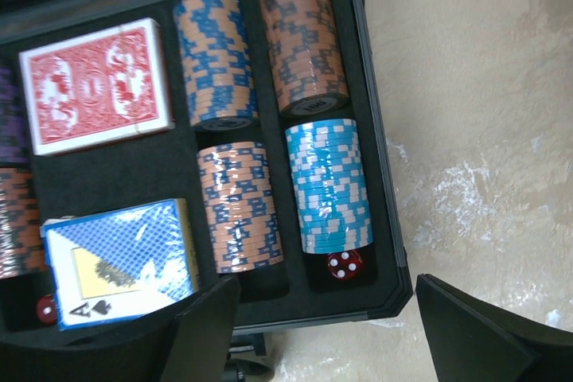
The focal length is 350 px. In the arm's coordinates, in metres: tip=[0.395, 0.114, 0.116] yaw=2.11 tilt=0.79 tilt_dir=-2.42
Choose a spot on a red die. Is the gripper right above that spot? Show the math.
Red die: at (344, 262)
Going straight down, the gripper lands at: (344, 261)
Gap right in the image ≈ 0.000 m
Gap up in the image ≈ 0.000 m
Image right, in the arm's axes = (cos(yaw), sin(yaw)) = (cos(2.11), sin(2.11)) = (-0.513, 0.858)
Image up, in the arm's axes = (-sin(yaw), cos(yaw)) = (-0.858, -0.513)
Move = gap right × image right + gap up × image up = 0.000 × (-0.513, 0.858) + 0.000 × (-0.858, -0.513) = (0.000, 0.000) m
New position = tip + move = (0.395, 0.114) + (0.000, 0.000) = (0.395, 0.114) m
Distance to move = √(0.000² + 0.000²) = 0.000 m
Lined up (within 0.02 m)? 0.000 < 0.02, so yes
